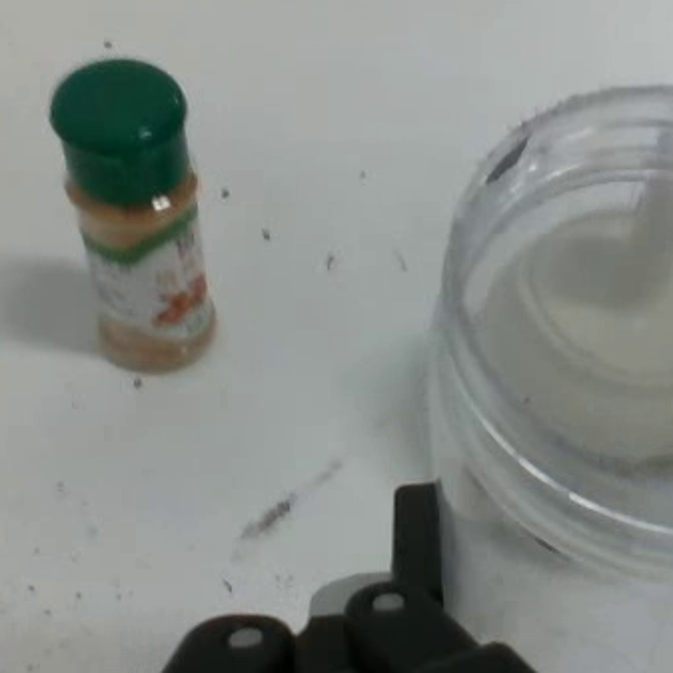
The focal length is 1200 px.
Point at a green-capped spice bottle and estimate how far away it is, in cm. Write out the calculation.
Pixel: (118, 112)
Endpoints: (80, 223), (196, 206)
Size in the image = sqrt((196 - 80)**2 + (223 - 206)**2) = 117 px
Physical size ~ 3.3 cm
Distance = focal length * physical size / size in the image = 1200 * 3.3 / 117 = 33.8 cm
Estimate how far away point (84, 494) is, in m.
0.368
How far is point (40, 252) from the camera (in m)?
0.423
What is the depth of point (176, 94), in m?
0.331
